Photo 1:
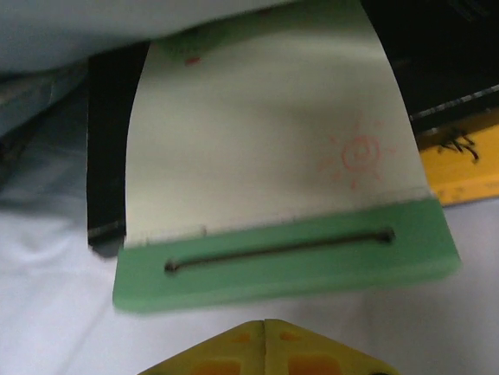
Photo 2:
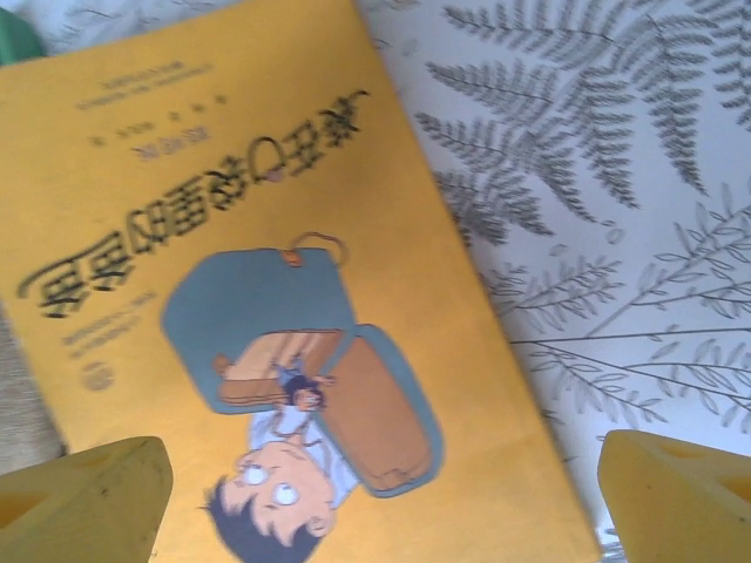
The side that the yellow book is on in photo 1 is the right.
